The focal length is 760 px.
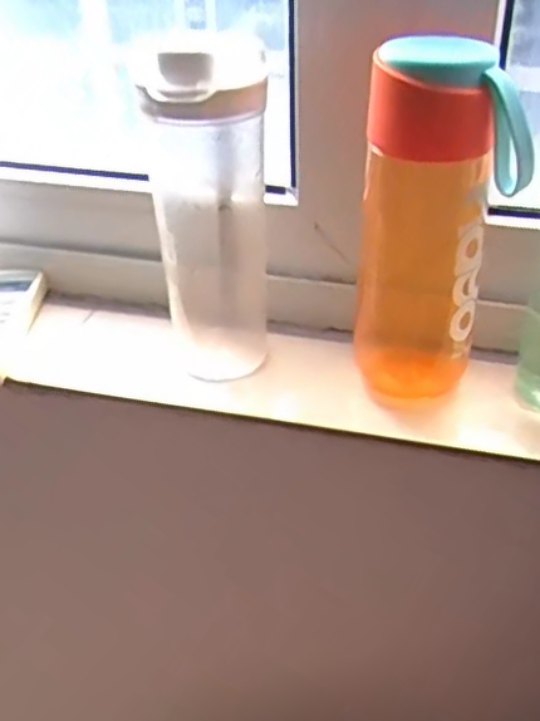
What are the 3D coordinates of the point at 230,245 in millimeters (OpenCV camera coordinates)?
(-25, -73, 490)

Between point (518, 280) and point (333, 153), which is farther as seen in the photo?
point (333, 153)

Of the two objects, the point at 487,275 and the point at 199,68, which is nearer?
the point at 199,68

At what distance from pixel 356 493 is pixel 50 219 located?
294 mm

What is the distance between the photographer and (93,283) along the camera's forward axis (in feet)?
1.88

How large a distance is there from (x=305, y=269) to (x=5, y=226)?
0.23m

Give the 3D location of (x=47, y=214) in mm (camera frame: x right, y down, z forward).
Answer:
(-159, -104, 563)

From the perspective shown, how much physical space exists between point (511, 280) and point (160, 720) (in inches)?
22.78

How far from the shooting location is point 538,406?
449 mm

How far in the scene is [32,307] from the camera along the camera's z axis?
1.777ft

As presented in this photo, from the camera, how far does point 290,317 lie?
1.758 feet

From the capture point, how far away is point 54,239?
0.57 meters

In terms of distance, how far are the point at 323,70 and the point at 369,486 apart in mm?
266

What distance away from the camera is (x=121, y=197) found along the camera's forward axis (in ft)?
1.76

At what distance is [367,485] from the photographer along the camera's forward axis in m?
0.50

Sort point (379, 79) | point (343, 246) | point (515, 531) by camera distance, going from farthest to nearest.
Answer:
point (343, 246) → point (515, 531) → point (379, 79)

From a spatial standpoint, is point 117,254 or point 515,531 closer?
point 515,531

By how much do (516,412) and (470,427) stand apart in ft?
0.10

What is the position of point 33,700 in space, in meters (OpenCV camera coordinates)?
(-0.256, 0.368, 0.819)

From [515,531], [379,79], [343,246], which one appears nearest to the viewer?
[379,79]

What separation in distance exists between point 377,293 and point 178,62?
183 millimetres

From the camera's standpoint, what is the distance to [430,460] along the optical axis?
45.4 centimetres

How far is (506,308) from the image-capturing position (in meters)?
0.48
